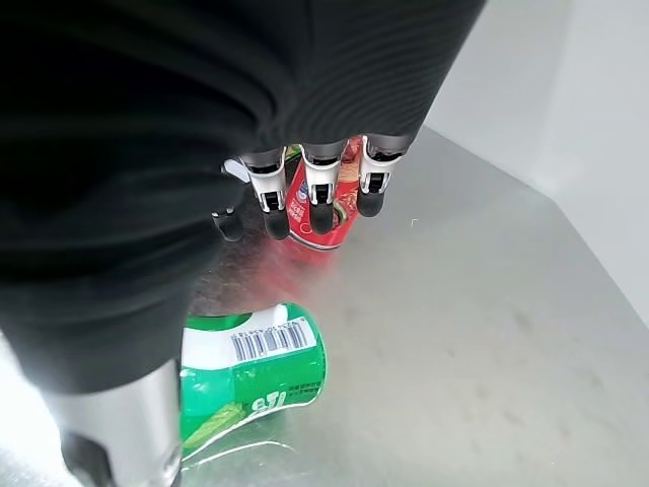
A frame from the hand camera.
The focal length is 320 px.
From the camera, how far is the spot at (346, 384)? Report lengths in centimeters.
Around 21.4 centimeters
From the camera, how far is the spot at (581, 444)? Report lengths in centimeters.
Around 30.5 centimeters
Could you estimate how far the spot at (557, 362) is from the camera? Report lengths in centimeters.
Around 37.5 centimeters
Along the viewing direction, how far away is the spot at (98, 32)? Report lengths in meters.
Around 0.041 meters
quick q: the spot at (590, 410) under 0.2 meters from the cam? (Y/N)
N
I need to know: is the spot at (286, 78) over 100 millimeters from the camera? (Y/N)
N
